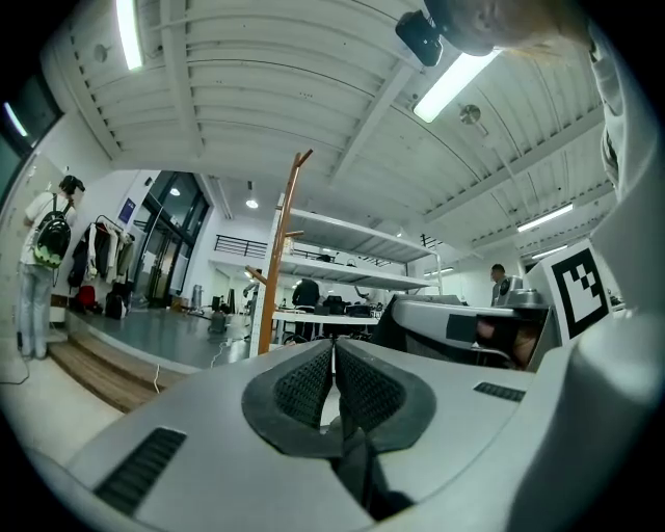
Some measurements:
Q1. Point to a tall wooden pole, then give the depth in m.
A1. 278,261, 0.5 m

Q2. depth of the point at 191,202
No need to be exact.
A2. Judging by eye, the point at 191,202 is 4.2 m from the camera.

